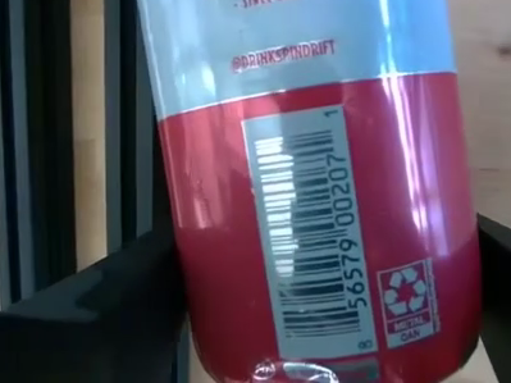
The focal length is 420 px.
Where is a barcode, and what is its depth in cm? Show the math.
Pixel: (295, 140)
Opposite edges: (292, 113), (329, 358)
Size in pixels = √((329 - 292)² + (358 - 113)²) = 248 px
True size ≈ 4.1 cm
Distance = focal length × true size / size in pixels = 420 × 4.1 / 248 = 6.9 cm
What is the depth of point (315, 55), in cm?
6.7
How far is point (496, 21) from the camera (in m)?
0.109
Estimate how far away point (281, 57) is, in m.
0.067
